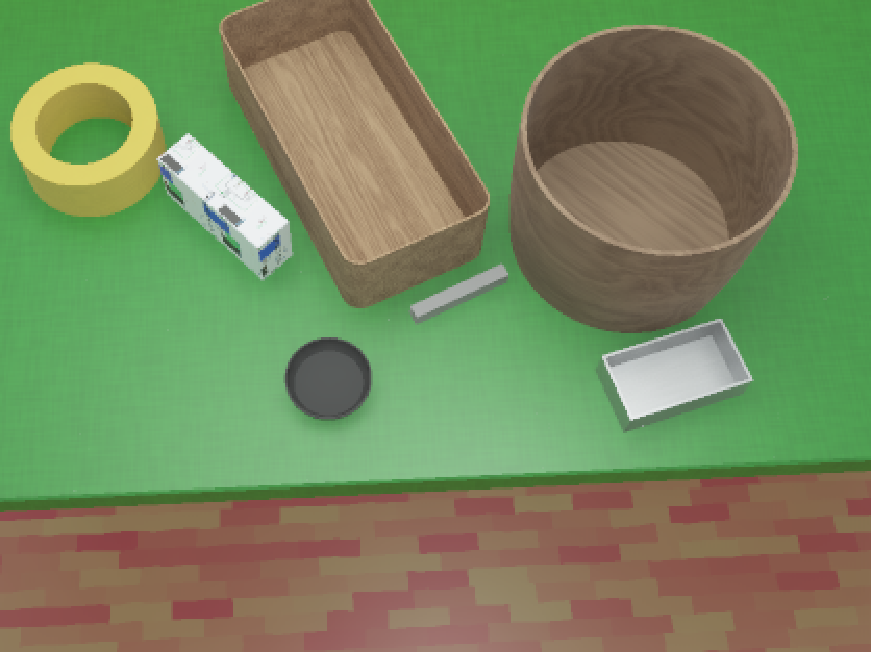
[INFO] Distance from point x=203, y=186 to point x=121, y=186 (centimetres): 7.1
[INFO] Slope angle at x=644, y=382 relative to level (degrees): 0
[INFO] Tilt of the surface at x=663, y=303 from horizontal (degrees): 87
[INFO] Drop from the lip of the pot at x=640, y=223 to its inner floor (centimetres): 13.6
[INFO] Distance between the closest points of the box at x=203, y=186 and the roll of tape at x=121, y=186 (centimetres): 1.4
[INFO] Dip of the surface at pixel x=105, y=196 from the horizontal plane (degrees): 90
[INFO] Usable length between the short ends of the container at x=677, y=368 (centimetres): 9.1
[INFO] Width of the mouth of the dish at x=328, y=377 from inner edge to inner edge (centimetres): 6.1
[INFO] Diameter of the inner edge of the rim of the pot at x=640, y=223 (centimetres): 17.9
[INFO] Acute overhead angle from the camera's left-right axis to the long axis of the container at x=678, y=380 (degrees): 20
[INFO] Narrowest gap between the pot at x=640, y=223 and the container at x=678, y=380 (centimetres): 1.1
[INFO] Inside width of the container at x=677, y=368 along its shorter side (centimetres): 4.7
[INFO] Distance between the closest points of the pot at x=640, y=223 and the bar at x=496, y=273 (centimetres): 1.2
